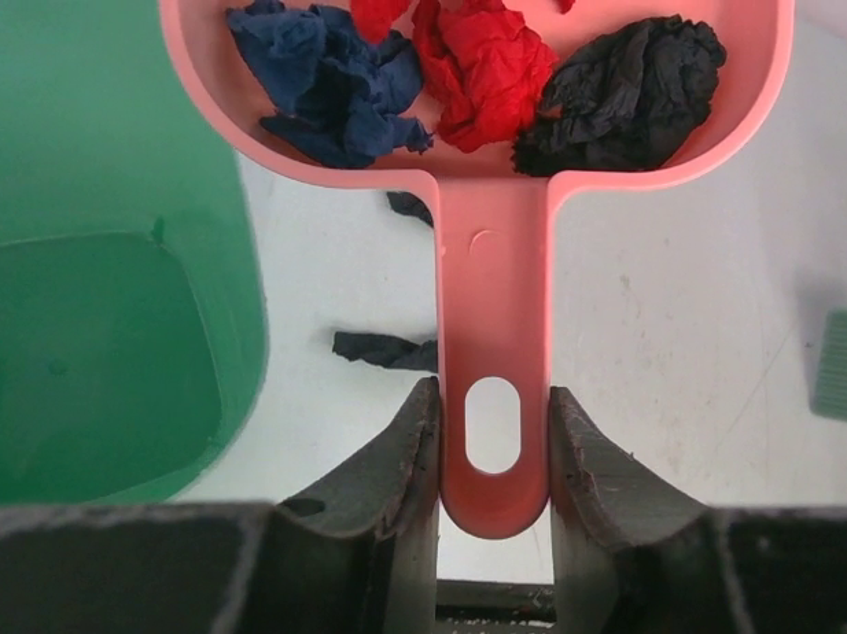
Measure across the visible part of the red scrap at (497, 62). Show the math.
Real size ≈ 3.2 cm
Edges: (427, 81), (551, 49)
Apparent size = √((551 - 427)² + (81 - 49)²) = 128 px
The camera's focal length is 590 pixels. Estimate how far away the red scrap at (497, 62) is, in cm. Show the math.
Depth = focal length · real size / apparent size = 590 · 3.2 / 128 = 14.8 cm
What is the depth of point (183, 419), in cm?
38.4
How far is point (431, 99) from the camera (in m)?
0.15
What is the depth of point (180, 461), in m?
0.38
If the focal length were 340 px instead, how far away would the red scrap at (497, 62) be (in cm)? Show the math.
Depth = focal length · real size / apparent size = 340 · 3.2 / 128 = 8.5 cm
